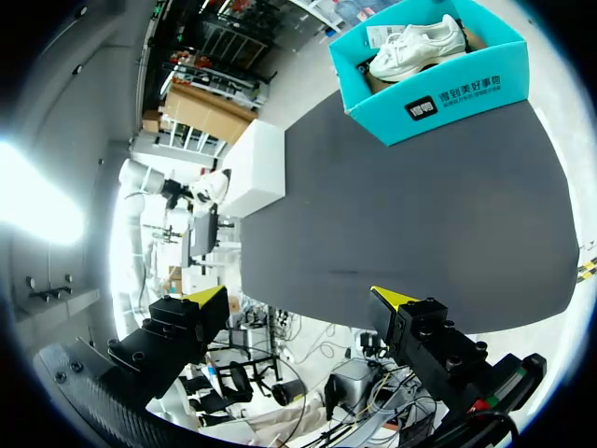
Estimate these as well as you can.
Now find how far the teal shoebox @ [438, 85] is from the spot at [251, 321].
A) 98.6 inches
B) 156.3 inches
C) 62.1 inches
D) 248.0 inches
A) 98.6 inches
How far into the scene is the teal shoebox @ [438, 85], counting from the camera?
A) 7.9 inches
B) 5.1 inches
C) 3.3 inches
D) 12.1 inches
A) 7.9 inches
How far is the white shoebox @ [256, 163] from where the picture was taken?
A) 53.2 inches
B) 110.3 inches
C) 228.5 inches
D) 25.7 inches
D) 25.7 inches
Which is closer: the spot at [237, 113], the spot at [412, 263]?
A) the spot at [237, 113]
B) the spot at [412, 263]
B) the spot at [412, 263]
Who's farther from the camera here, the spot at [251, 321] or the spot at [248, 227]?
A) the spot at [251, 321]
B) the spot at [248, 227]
A) the spot at [251, 321]
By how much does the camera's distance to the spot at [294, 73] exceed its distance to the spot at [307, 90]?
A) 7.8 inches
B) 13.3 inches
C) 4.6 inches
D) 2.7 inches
B) 13.3 inches
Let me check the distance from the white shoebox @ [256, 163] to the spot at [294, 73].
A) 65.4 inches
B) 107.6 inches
B) 107.6 inches
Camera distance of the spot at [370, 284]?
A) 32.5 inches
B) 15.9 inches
B) 15.9 inches
